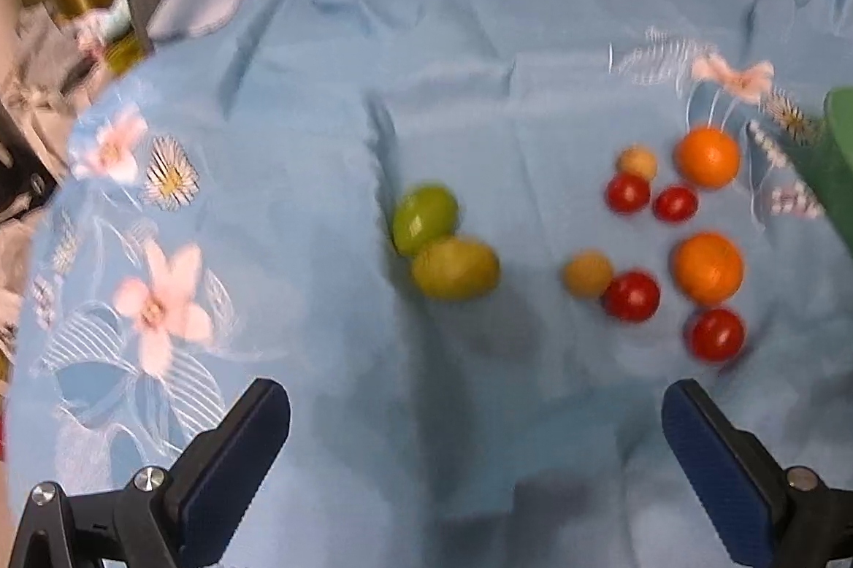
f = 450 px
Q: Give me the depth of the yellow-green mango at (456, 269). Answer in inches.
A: 8.7 inches
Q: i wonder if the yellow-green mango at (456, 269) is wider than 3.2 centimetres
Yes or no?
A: yes
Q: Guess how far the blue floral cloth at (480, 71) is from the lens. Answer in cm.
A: 31.0 centimetres
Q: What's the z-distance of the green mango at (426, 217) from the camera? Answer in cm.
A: 24.0 centimetres
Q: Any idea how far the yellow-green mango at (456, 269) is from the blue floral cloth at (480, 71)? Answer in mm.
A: 168 millimetres
